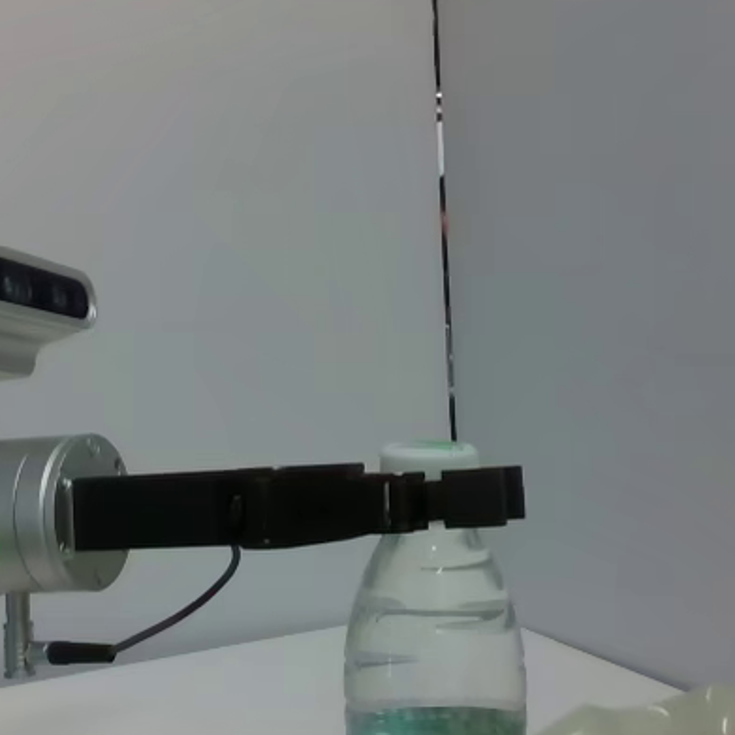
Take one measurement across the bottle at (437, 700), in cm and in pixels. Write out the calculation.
Physical span ~ 5.9 cm
Edges: (346, 700), (523, 700)
Span in pixels = 523 - 346 = 177 px
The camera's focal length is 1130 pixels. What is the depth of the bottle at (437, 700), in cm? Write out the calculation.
Distance = focal length * physical span / span in pixels = 1130 * 5.9 / 177 = 37.7 cm
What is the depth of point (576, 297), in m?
0.764
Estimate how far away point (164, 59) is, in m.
0.810
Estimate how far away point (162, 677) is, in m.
0.770
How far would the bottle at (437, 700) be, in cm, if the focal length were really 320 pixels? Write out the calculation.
Distance = focal length * physical span / span in pixels = 320 * 5.9 / 177 = 10.7 cm
